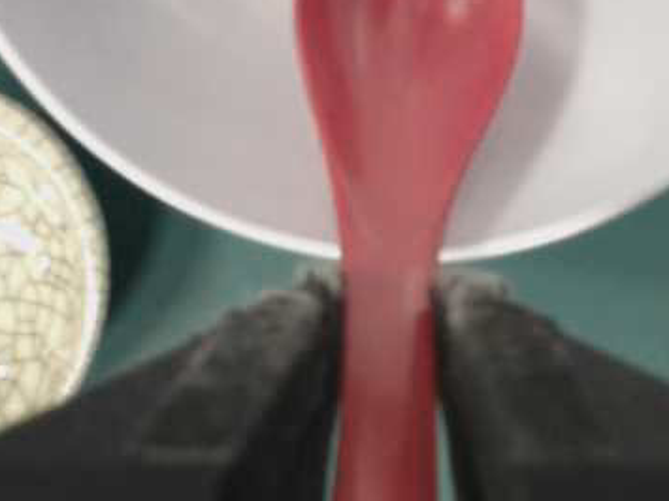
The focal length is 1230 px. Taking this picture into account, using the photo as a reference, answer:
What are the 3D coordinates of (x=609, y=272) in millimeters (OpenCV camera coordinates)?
(60, 5, 263)

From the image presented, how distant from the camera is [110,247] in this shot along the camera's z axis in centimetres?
28.5

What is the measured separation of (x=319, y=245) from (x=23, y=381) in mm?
120

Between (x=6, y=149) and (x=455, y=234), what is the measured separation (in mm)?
111

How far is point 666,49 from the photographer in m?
0.205

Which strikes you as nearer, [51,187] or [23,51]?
[23,51]

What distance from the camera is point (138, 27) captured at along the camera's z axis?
220 mm

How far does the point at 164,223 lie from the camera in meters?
0.282

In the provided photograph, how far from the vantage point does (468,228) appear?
0.668ft

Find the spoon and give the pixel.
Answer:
[398,153]

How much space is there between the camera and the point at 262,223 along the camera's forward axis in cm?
20.2

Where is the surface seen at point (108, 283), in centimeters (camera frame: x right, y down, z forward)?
(-5.2, 0.8, 28.9)

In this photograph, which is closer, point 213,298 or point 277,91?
point 277,91

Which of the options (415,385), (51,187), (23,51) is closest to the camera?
(415,385)

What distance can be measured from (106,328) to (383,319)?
0.456 ft

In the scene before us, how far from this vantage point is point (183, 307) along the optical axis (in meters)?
0.287

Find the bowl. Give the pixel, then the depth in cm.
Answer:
(57, 63), 20.8 cm

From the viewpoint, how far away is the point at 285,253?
278mm

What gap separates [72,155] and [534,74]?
0.114 metres
